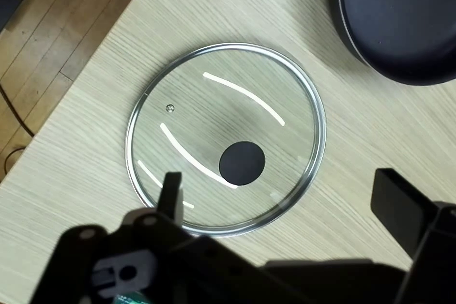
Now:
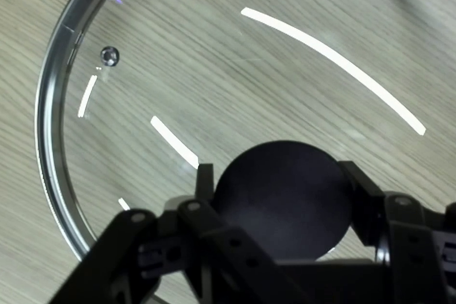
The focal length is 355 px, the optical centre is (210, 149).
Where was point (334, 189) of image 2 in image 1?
moved
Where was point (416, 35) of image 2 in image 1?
[307, 113]
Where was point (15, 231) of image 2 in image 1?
[94, 219]
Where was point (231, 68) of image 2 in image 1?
[229, 126]
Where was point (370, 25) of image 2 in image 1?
[290, 109]
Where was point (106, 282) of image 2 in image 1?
on the gripper
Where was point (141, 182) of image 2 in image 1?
hidden
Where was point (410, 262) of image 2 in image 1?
on the gripper
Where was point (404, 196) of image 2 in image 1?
on the gripper
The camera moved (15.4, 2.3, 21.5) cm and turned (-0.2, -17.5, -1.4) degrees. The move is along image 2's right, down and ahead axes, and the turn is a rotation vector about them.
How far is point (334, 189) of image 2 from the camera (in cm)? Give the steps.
Same point in image 1: it moved, so can't triangulate
Depth by eye ~ 14.1 cm
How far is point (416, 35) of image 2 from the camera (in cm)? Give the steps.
Same point in image 1: (307, 113)
Lens distortion: small
Corrected for the turn = (307, 113) rotated by (0.2, 17.5, 1.4) degrees = (440, 111)
Parallax in y = 111 - 35 = 76 px
Pixels from centre = 111 - 149 = -38 px
Depth = (focal length * move down - pixels from centre * move ahead) / parallax = (355 * 2.3 - (-38) * 21.5) / 76 = (816.5 - (-817)) / 76 = 1633.5 / 76 = 21.5 cm
